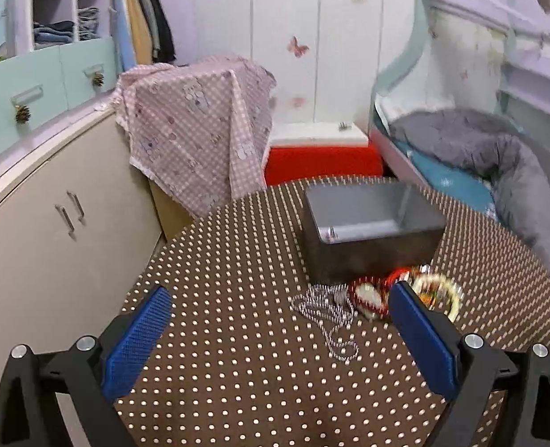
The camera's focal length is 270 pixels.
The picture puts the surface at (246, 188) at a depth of 1007 millimeters.
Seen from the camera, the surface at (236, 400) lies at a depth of 185 millimeters.
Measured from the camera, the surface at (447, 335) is 69 millimeters away.
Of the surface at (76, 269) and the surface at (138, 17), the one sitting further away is the surface at (138, 17).
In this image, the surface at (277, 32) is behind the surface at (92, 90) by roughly 552 millimeters.
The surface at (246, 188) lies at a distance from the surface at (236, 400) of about 869 millimeters.
